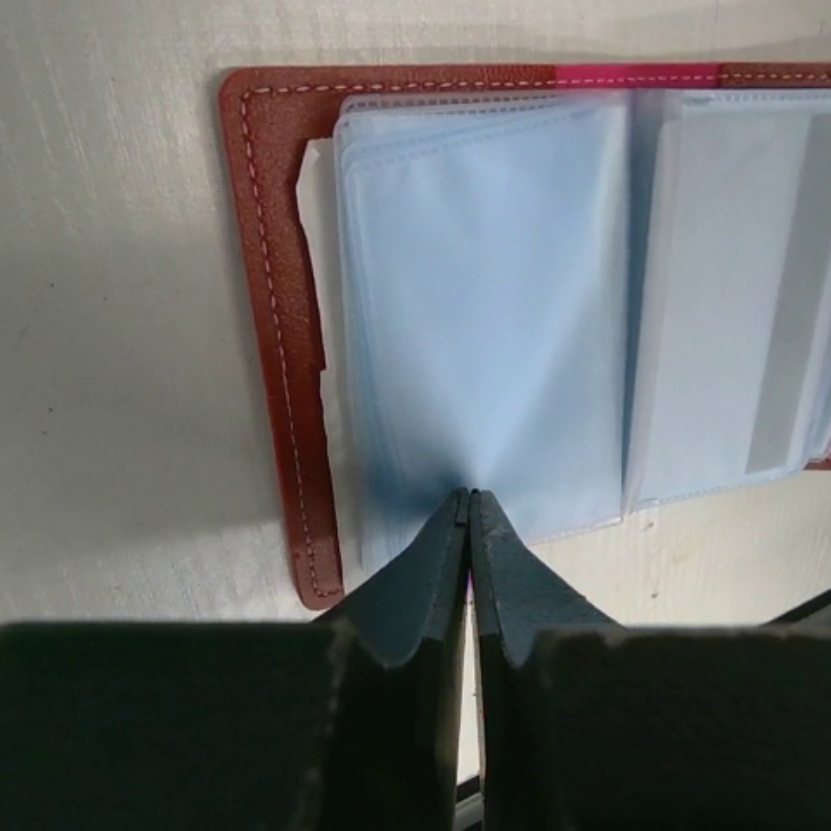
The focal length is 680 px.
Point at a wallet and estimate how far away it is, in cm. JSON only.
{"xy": [629, 284], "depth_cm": 14.2}
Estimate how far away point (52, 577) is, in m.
0.117
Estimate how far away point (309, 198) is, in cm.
11.1
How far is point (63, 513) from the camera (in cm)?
11.3
